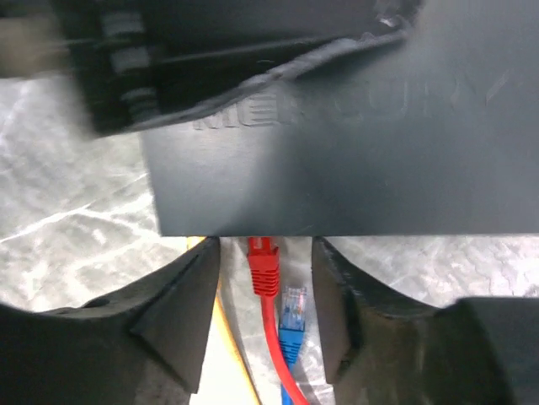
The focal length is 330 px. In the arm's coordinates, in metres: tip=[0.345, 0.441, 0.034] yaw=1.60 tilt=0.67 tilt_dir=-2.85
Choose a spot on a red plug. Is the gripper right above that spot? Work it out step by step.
Red plug: pixel (263, 263)
Spot straight below the gripper: (263, 241)
Error right in the image ~ 0.001 m
Error up in the image ~ -0.008 m
Image right, in the arm's axes = (cos(yaw), sin(yaw)) = (cos(1.60), sin(1.60)) = (-0.029, 1.000)
Image up, in the arm's axes = (-sin(yaw), cos(yaw)) = (-1.000, -0.029)
Move = error right * image right + error up * image up = 0.001 * (-0.029, 1.000) + (-0.008) * (-1.000, -0.029) = (0.008, 0.001) m
New position = tip + move = (0.345, 0.441) + (0.008, 0.001) = (0.353, 0.442) m
Length of the move = sqrt(0.008**2 + 0.001**2) = 0.008 m
Lined up (within 0.02 m)? 0.008 < 0.02, so yes
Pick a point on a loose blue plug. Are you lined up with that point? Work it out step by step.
Loose blue plug: pixel (291, 305)
Spot straight below the gripper: (263, 241)
Error right in the image ~ 0.011 m
Error up in the image ~ -0.039 m
Image right, in the arm's axes = (cos(yaw), sin(yaw)) = (cos(1.60), sin(1.60)) = (-0.029, 1.000)
Image up, in the arm's axes = (-sin(yaw), cos(yaw)) = (-1.000, -0.029)
Move = error right * image right + error up * image up = 0.011 * (-0.029, 1.000) + (-0.039) * (-1.000, -0.029) = (0.039, 0.012) m
New position = tip + move = (0.345, 0.441) + (0.039, 0.012) = (0.384, 0.453) m
Length of the move = sqrt(0.039**2 + 0.012**2) = 0.041 m
Lined up (within 0.02 m)? 0.041 >= 0.02, so no
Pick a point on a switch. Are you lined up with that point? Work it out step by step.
Switch: pixel (337, 160)
Spot straight below the gripper: (263, 241)
Error right in the image ~ 0.031 m
Error up in the image ~ 0.038 m
Image right, in the arm's axes = (cos(yaw), sin(yaw)) = (cos(1.60), sin(1.60)) = (-0.029, 1.000)
Image up, in the arm's axes = (-sin(yaw), cos(yaw)) = (-1.000, -0.029)
Move = error right * image right + error up * image up = 0.031 * (-0.029, 1.000) + 0.038 * (-1.000, -0.029) = (-0.039, 0.030) m
New position = tip + move = (0.345, 0.441) + (-0.039, 0.030) = (0.306, 0.471) m
Length of the move = sqrt((-0.039)**2 + 0.030**2) = 0.049 m
Lined up (within 0.02 m)? 0.049 >= 0.02, so no
